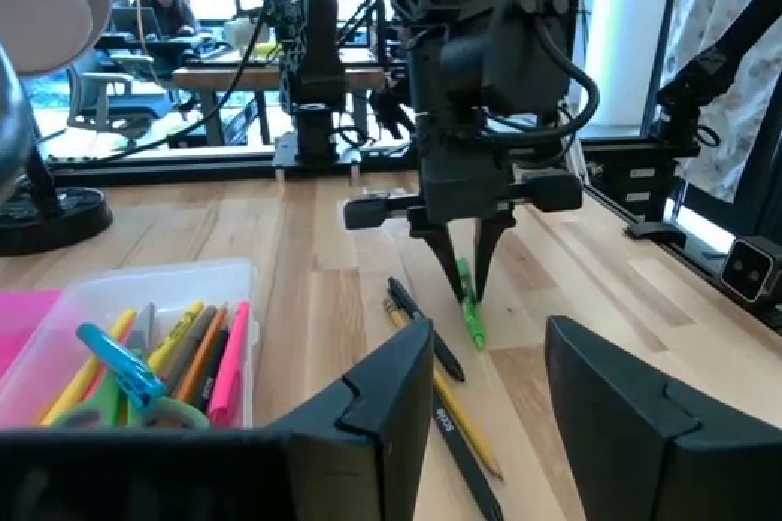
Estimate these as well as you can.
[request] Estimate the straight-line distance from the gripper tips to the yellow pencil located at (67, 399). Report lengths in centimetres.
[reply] 30.6 centimetres
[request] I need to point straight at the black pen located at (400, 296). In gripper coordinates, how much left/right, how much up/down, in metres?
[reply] 0.052 metres left, then 0.118 metres down
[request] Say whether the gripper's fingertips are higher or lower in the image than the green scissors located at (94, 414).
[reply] higher
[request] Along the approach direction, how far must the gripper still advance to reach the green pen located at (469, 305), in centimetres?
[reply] 27.2 centimetres
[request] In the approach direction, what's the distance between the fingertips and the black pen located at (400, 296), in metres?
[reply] 0.285 metres
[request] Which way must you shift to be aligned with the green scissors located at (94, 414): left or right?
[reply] left
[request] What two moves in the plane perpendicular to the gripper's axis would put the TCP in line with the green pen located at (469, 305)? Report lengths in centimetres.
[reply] 0.6 centimetres right, then 12.0 centimetres down
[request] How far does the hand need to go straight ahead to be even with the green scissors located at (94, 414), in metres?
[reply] 0.122 metres
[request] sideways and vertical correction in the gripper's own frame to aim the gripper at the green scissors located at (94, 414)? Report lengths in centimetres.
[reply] 20.6 centimetres left, then 11.6 centimetres down
